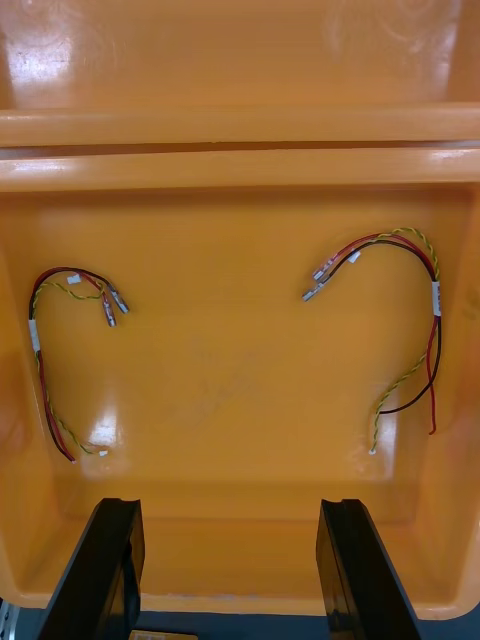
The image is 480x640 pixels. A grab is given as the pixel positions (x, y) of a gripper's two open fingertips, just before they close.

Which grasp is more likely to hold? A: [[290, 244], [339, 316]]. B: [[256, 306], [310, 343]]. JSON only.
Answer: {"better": "A", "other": "misses"}

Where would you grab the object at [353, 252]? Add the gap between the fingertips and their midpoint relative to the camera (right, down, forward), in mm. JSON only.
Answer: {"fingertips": [[297, 243], [352, 295]], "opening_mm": 51, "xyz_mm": [61, -32, 255]}

